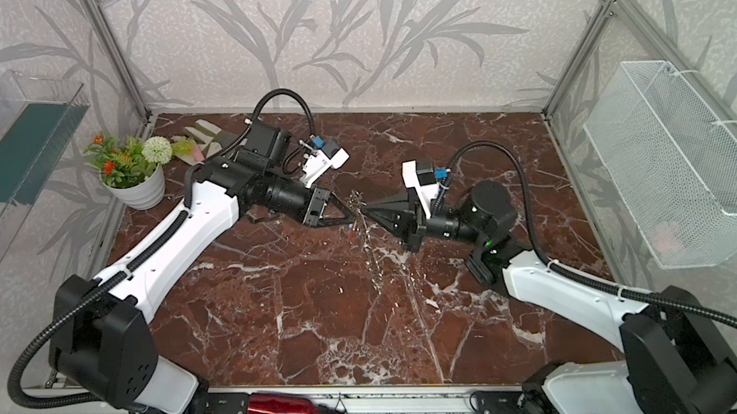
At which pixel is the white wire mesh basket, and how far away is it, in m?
(672, 195), 0.814 m
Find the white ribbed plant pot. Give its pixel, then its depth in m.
(144, 195), 0.974 m
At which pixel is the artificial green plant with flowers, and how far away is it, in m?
(125, 161), 0.884 m
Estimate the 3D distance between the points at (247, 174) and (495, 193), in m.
0.360
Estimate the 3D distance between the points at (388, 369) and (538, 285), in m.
0.367
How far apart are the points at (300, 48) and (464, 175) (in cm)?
53.9
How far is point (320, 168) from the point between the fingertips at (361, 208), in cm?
9.6
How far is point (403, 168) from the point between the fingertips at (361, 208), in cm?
10.8
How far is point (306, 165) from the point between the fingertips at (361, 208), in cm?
11.7
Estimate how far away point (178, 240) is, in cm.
49.2
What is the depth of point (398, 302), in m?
0.889
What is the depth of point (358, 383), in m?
0.790
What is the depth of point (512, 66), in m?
1.180
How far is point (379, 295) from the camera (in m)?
0.895
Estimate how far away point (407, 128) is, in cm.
120.6
